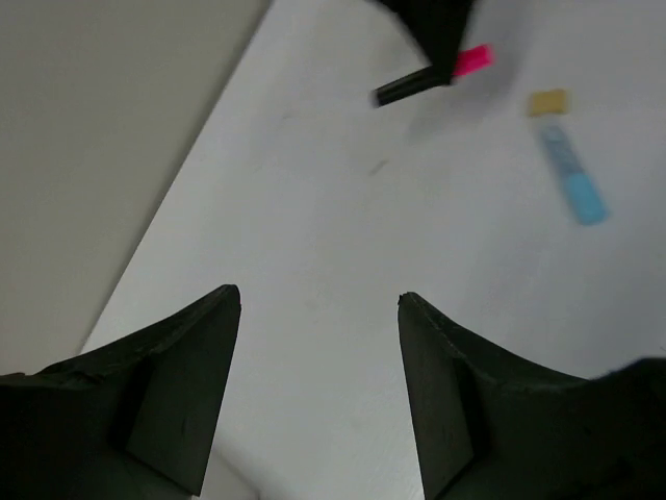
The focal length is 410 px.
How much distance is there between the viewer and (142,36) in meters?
0.496

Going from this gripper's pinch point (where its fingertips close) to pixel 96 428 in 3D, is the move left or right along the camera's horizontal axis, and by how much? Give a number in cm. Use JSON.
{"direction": "left", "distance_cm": 3.1}

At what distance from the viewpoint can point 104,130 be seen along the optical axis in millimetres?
511

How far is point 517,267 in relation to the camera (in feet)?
1.262

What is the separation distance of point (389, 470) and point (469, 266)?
8.21 inches

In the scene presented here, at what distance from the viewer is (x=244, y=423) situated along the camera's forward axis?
1.501 feet

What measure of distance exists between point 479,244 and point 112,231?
1.616 ft

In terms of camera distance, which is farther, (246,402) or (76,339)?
(76,339)

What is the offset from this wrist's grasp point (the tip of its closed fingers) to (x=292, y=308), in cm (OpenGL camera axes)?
(-4.0, -4.7, -32.4)

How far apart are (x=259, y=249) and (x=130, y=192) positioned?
218 mm

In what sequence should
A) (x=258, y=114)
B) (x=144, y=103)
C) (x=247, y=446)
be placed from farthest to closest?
1. (x=258, y=114)
2. (x=144, y=103)
3. (x=247, y=446)

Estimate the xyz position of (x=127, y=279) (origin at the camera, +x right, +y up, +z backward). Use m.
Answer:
(-0.306, -0.039, -0.605)

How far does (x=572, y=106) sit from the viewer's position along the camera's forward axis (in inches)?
15.96

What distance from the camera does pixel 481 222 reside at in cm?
41.1

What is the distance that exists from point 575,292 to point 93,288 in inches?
24.18

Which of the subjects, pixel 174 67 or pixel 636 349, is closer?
pixel 636 349

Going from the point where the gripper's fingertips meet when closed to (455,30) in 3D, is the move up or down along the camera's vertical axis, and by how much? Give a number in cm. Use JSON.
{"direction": "up", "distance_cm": 19.8}

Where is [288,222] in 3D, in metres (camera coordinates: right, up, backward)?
(-0.055, 0.039, -0.511)

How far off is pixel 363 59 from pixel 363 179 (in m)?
0.177

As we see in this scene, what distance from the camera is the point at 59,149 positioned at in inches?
18.93

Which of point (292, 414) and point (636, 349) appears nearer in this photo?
point (636, 349)

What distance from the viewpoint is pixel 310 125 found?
0.543 metres

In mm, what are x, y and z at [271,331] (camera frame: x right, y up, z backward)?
(-72, -91, -477)

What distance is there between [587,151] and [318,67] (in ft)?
1.174

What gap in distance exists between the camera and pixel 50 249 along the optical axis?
0.523 meters

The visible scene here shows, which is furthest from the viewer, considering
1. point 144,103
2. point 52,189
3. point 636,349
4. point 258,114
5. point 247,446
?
point 258,114

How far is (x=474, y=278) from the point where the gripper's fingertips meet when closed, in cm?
28.8
